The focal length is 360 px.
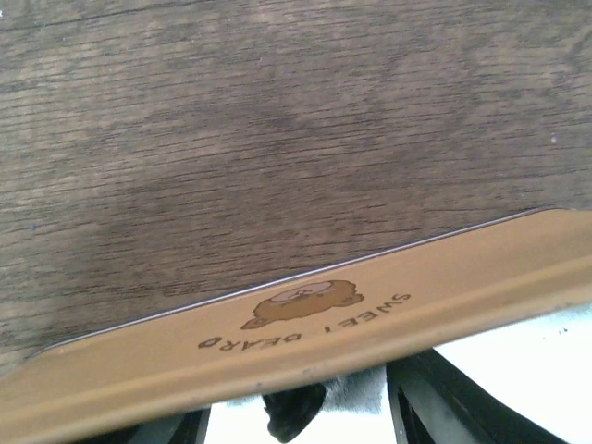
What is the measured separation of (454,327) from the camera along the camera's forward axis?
4.7cm

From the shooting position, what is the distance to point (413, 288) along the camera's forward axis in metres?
0.07

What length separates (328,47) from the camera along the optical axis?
4.01 inches

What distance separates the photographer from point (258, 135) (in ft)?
0.33

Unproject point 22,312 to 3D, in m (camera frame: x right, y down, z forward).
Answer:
(-0.077, 0.026, 0.101)

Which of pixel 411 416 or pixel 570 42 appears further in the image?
pixel 570 42

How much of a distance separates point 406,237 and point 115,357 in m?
0.08

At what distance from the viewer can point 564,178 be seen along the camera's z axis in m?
0.10

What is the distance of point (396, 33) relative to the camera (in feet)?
0.34

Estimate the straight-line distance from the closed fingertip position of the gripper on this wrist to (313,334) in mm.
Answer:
40

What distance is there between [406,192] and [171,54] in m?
0.08

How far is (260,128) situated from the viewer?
0.334 ft

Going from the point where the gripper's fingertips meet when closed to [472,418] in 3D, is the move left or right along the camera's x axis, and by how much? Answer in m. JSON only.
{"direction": "right", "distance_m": 0.026}

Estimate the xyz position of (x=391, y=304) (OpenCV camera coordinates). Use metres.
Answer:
(0.017, 0.014, 0.062)

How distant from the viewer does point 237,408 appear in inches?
4.02

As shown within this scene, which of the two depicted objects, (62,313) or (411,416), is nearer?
(411,416)

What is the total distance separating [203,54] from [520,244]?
0.09 metres

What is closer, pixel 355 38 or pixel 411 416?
pixel 411 416

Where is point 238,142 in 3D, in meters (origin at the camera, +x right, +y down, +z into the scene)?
(-0.016, -0.022, 0.102)

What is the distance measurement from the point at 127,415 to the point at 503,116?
0.377ft

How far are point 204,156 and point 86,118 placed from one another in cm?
3.5

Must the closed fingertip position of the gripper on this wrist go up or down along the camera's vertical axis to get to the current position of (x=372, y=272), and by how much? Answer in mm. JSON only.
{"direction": "up", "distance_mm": 22}

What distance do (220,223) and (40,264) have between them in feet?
0.17

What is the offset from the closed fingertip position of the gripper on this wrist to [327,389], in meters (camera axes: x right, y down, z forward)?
(0.008, 0.014, 0.008)

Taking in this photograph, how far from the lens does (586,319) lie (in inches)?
4.09
